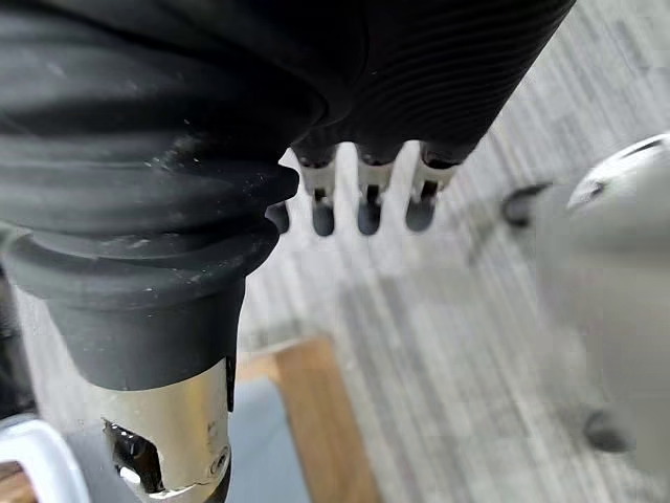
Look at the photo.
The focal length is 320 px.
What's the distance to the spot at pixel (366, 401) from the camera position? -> Roughly 64.5 centimeters.
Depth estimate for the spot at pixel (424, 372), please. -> 58.9 centimeters or so.
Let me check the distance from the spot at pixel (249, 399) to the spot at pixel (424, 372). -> That's roughly 31.7 centimeters.
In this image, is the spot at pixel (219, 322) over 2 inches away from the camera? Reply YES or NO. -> YES.
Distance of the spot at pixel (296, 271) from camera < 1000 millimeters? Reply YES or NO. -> YES.
